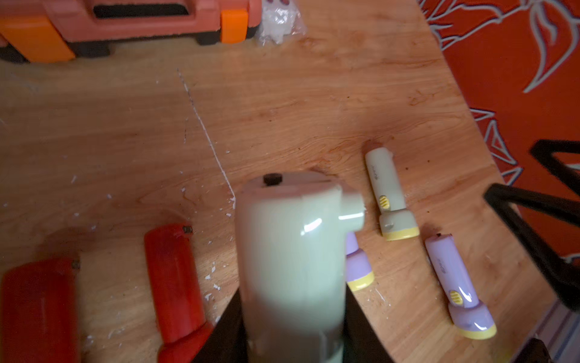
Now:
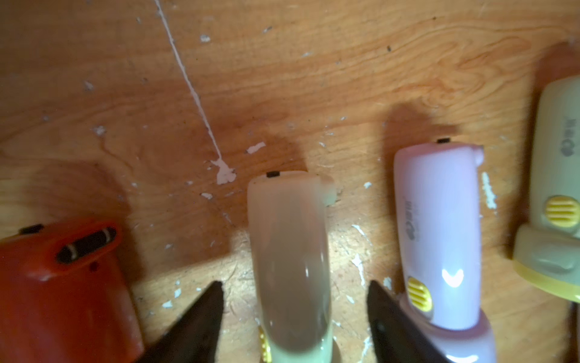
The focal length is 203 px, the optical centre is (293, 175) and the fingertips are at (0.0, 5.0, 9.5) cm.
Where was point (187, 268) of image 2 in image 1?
[218, 254]
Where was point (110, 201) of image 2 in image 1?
[184, 221]
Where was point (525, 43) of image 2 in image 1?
[353, 141]
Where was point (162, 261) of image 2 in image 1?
[206, 251]
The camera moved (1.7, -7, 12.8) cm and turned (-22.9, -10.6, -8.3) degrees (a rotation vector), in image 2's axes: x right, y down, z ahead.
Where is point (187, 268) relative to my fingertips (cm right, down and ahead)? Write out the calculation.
Match in image 1: (218, 254)
Lens distortion: small
With the camera's turn undone = (218, 254) rotated by (22.9, 10.6, 8.3) degrees = (258, 160)
Shift in y = 160 − 268 = -108 px
Pixels from centre = 160 − 175 = -15 px
Depth = (focal length × move down − pixels from centre × move ahead) / shift = (203 × (-7) − (-15) × 12.8) / (-108) = (-1421 − (-192)) / (-108) = -1229 / (-108) = 11.4 cm
Right of the camera ≈ -6.0 cm
Down from the camera ≈ 4.9 cm
Offset = (right, down, depth) − fingertips = (-6.0, 4.9, 11.4) − (0.0, 5.0, 9.5) = (-6.0, -0.1, 1.9) cm
If I closed now, would that point be between the fingertips? no
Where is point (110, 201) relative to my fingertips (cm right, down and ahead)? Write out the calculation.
Match in image 1: (184, 221)
Lens distortion: small
With the camera's turn undone = (184, 221) rotated by (22.9, 10.6, 8.3) degrees = (229, 126)
Shift in x = 229 − 110 = 119 px
Pixels from centre = 229 − 293 = -64 px
Depth = (focal length × move right − pixels from centre × move ahead) / shift = (203 × 1.7 − (-64) × 12.8) / 119 = (345.1 − (-819.2)) / 119 = 1164.3 / 119 = 9.8 cm
Right of the camera = (x − centre x) × depth / focal length = (110 − 293) × 9.8 / 203 = -8.8 cm
Down from the camera = (y − centre y) × depth / focal length = (201 − 175) × 9.8 / 203 = 1.3 cm
Offset = (right, down, depth) − fingertips = (-8.8, 1.3, 9.8) − (0.0, 5.0, 9.5) = (-8.8, -3.7, 0.3) cm
If I closed now, would that point be between the fingertips? no
